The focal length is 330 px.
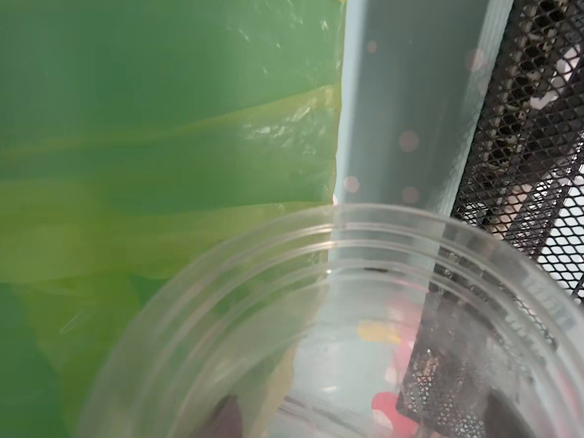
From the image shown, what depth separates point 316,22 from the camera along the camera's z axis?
0.118 m

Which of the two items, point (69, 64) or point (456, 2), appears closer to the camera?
point (69, 64)

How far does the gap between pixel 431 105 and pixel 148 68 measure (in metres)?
0.292

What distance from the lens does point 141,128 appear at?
0.436ft

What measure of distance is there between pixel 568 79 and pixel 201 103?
161 mm

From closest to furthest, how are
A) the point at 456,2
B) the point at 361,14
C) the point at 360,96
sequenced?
1. the point at 456,2
2. the point at 361,14
3. the point at 360,96

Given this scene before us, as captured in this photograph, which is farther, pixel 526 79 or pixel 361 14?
pixel 361 14

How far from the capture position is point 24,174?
13.5 cm

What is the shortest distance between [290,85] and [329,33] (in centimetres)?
2.2

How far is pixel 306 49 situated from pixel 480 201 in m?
0.125

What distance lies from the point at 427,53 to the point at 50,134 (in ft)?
1.020

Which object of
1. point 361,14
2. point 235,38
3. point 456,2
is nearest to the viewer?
point 235,38

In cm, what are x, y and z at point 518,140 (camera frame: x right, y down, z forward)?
(11.8, -3.9, 15.4)

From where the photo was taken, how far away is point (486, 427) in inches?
3.38

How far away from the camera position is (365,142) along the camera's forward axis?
37.9cm

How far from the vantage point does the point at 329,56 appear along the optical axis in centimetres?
12.4

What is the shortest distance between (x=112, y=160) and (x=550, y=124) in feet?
0.629

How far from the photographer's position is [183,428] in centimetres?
12.4

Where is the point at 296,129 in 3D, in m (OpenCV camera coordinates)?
(0.003, -0.034, 0.136)

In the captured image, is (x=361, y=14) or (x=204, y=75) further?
(x=361, y=14)

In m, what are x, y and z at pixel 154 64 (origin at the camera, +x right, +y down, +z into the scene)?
(-0.045, -0.049, 0.127)

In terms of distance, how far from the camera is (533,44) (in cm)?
13.6

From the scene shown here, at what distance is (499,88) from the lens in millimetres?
150
